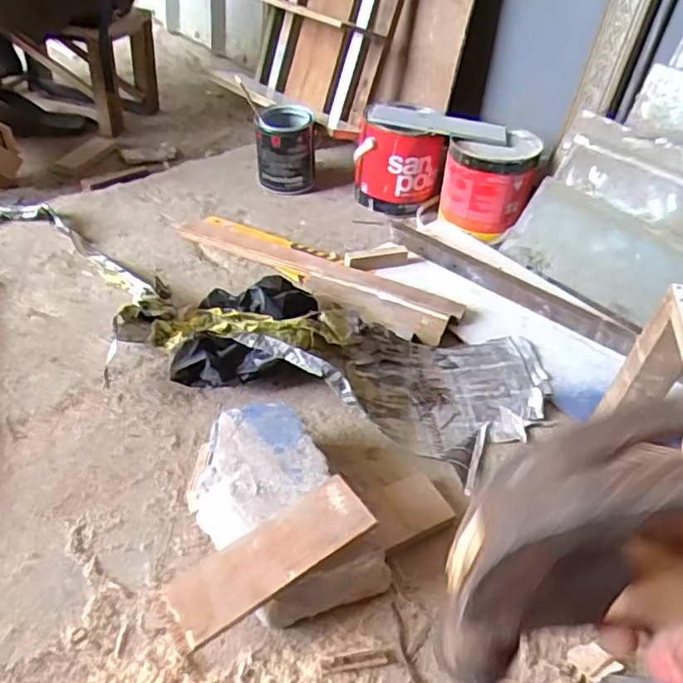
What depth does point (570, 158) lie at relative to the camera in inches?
40.12

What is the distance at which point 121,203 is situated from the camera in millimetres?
1060

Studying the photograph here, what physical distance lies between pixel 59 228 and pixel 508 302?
696 millimetres

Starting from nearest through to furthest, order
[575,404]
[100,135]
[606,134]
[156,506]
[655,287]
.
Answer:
[156,506]
[575,404]
[655,287]
[606,134]
[100,135]

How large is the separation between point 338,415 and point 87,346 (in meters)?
0.330

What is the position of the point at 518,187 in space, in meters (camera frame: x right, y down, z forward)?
(0.296, -0.257, 1.038)

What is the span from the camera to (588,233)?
0.984 m

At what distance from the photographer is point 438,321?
34.21 inches

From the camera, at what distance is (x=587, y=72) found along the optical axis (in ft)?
3.318

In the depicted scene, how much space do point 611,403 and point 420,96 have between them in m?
0.740

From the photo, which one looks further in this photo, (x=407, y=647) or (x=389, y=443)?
(x=389, y=443)

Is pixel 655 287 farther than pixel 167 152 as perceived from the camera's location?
No

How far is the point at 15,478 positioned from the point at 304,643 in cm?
33.8

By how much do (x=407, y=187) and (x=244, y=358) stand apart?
0.533 meters

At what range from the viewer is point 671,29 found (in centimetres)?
112.6

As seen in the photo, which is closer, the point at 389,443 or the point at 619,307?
the point at 389,443

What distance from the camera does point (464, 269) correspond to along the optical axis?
96.9 centimetres

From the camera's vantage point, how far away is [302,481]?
0.580 metres

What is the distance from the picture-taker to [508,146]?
1.024 meters

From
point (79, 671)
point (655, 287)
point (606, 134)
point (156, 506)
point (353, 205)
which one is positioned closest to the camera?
point (79, 671)

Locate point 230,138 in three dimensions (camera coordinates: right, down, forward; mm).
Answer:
(-243, -446, 1366)

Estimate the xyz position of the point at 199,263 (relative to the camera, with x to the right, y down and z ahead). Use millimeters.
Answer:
(-217, -118, 949)

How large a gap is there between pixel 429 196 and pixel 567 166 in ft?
0.784
